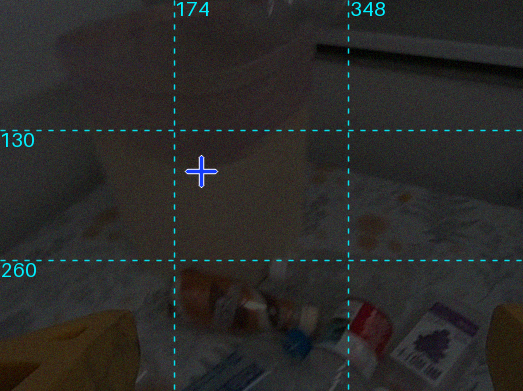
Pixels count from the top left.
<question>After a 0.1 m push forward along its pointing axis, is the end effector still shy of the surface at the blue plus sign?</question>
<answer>Yes.</answer>
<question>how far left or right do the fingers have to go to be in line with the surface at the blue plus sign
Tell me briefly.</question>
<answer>That's 0.107 m to the left.</answer>
